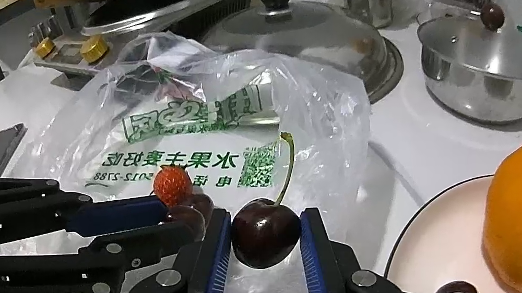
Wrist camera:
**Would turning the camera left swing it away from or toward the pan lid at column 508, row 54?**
away from

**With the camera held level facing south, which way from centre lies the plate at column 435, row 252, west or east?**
west

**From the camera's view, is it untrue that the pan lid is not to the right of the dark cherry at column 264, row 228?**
yes

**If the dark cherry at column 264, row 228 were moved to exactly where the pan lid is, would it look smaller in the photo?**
yes

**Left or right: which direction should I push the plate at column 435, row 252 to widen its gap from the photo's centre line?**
right

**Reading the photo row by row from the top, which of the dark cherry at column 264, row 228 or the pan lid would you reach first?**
the pan lid

